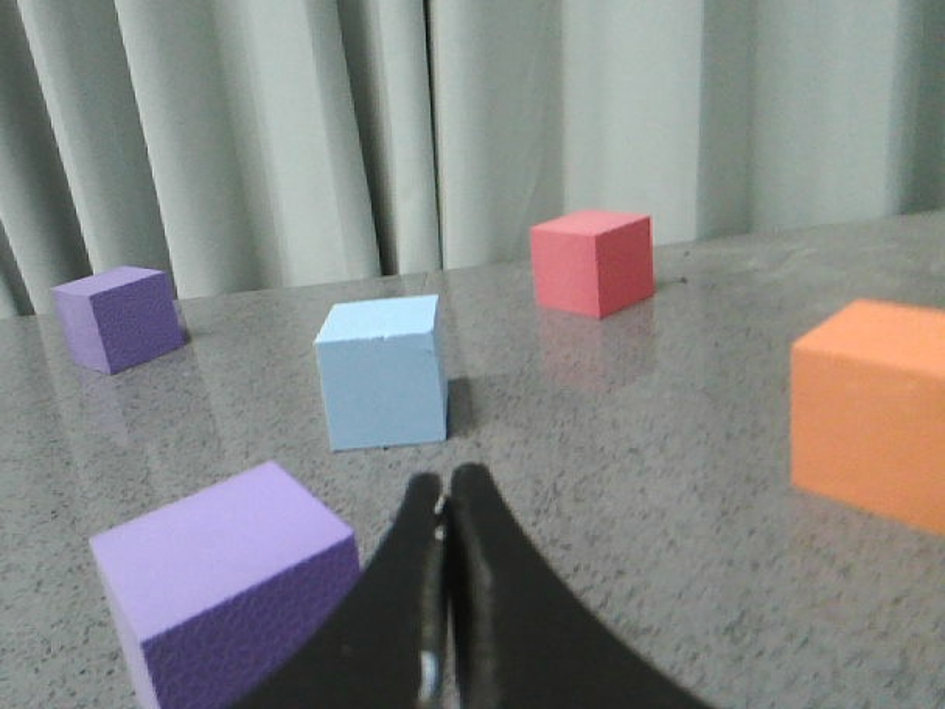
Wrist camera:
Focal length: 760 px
A crop window is centered on the orange cube at pixel column 868, row 391. To re-center it on the purple cube at pixel column 221, row 580, which way should it slide, right or left?
[1] left [2] right
1
Is the right half of the image free of the orange cube at pixel column 868, row 391?
[1] yes [2] no
2
If you push the purple cube at pixel column 221, row 580 sideways from its right side, as seen from the camera, does it move away from the gripper or toward the gripper?
[1] toward the gripper [2] away from the gripper
2
